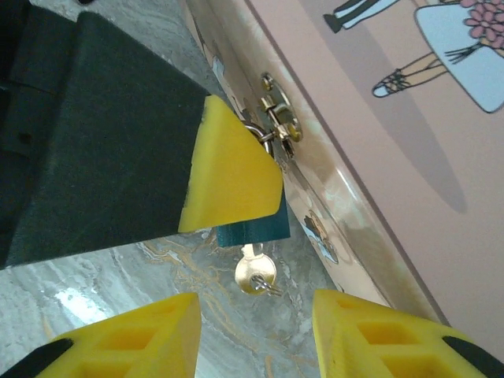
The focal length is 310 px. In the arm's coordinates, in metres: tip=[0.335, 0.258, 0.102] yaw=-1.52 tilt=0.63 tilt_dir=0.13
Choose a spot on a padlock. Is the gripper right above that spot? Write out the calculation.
Padlock: pixel (253, 230)
Where the gripper would land: (264, 278)
Gap right in the image ≈ -0.001 m
Gap up in the image ≈ 0.023 m
Image right, in the arm's axes = (cos(yaw), sin(yaw)) = (cos(-1.52), sin(-1.52)) = (0.051, -0.999)
Image up, in the arm's axes = (-sin(yaw), cos(yaw)) = (0.999, 0.051)
Move = gap right × image right + gap up × image up = -0.001 × (0.051, -0.999) + 0.023 × (0.999, 0.051) = (0.023, 0.002) m
New position = tip + move = (0.335, 0.258) + (0.023, 0.002) = (0.358, 0.260) m
Distance to move = √(0.023² + 0.002²) = 0.023 m
Lined up (within 0.02 m)? 0.023 ≥ 0.02, so no
